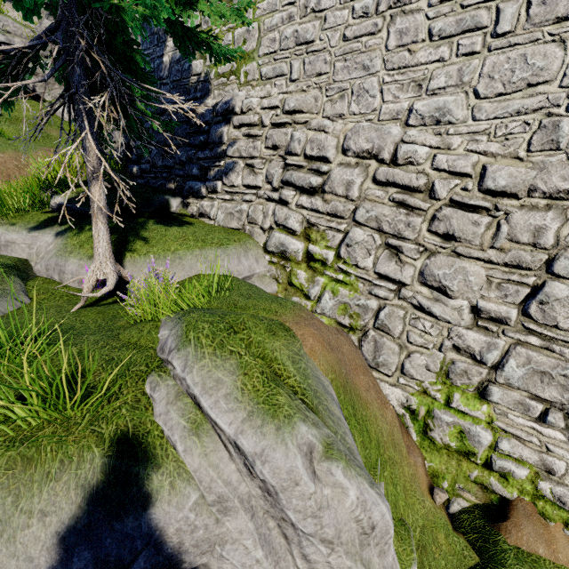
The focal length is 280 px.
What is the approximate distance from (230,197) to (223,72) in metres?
3.20

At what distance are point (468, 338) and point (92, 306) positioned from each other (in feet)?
19.6

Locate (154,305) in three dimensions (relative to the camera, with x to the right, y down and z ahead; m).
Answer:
(-1.59, 0.26, 3.48)

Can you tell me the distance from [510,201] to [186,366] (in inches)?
180

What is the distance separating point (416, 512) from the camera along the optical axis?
3840 mm

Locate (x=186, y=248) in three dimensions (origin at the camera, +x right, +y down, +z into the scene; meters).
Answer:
(-1.89, -0.69, 5.47)

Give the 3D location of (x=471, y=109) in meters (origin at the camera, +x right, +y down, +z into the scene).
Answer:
(2.77, -2.58, 4.21)

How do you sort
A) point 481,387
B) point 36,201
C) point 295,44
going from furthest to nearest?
1. point 36,201
2. point 295,44
3. point 481,387

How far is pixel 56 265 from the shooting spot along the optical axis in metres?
5.47

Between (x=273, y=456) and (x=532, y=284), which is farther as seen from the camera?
(x=532, y=284)

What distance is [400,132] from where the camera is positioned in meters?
4.65

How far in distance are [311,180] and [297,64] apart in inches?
101

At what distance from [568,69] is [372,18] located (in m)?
3.00

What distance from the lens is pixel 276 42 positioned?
596 centimetres

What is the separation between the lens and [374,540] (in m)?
2.10

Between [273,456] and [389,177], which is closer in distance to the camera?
[273,456]

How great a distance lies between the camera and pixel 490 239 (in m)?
4.05

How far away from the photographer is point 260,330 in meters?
2.79

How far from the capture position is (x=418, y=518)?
3.81 meters

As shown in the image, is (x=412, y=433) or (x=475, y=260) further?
(x=412, y=433)

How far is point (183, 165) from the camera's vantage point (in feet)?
25.0

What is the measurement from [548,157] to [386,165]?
6.78 ft

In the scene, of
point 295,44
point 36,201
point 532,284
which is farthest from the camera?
point 36,201
